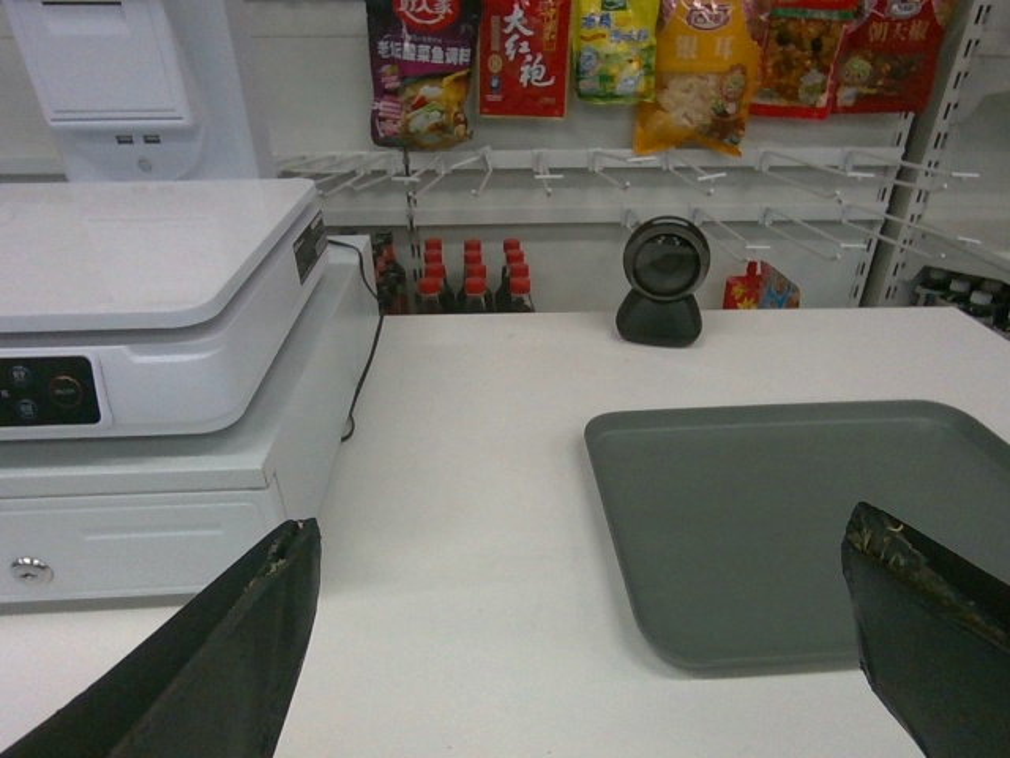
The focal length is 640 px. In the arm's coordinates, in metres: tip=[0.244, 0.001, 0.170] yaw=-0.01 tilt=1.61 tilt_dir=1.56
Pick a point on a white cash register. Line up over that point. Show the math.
White cash register: pixel (158, 363)
Going straight down, the gripper lands: below the picture
Gap right in the picture ≈ -0.184 m
Gap up in the picture ≈ 0.208 m
Picture right, in the arm's axes = (cos(yaw), sin(yaw)) = (cos(-0.01), sin(-0.01)) = (1.000, -0.010)
Picture up, in the arm's axes = (-sin(yaw), cos(yaw)) = (0.010, 1.000)
Move = gap right * picture right + gap up * picture up = -0.184 * (1.000, -0.010) + 0.208 * (0.010, 1.000) = (-0.182, 0.210) m
Target = tip + move = (0.244, 0.001) + (-0.182, 0.210) = (0.062, 0.211) m
Length of the move = sqrt((-0.182)^2 + 0.210^2) = 0.278 m
Already lined up (within 0.02 m)? 0.278 >= 0.02, so no
